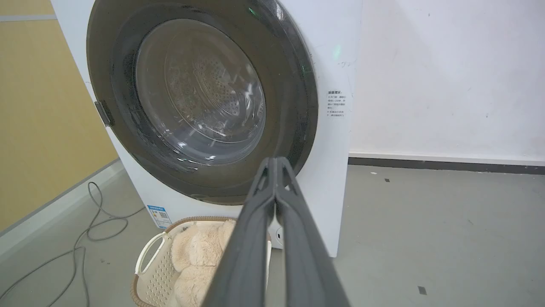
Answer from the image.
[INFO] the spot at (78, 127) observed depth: 0.959 metres
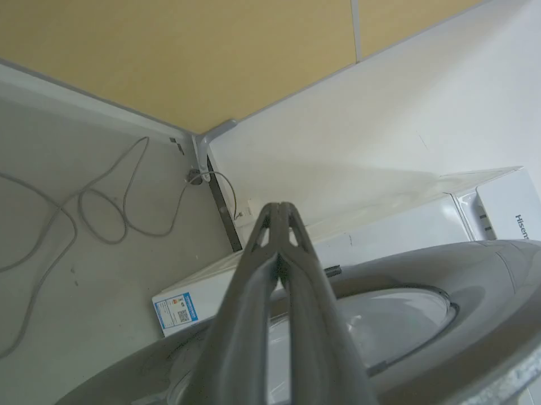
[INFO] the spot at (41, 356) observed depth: 0.504 metres
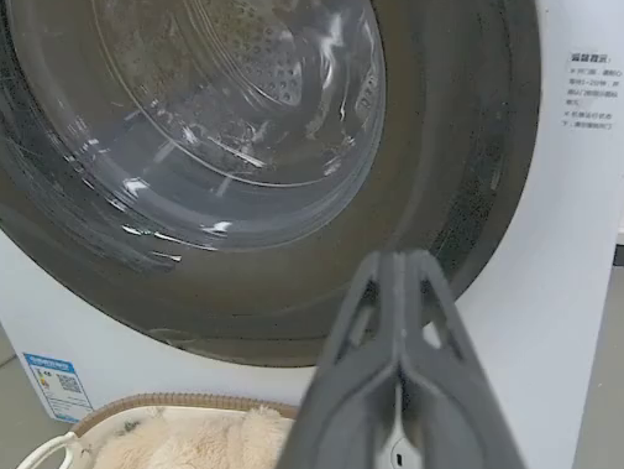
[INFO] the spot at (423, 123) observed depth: 0.370 metres
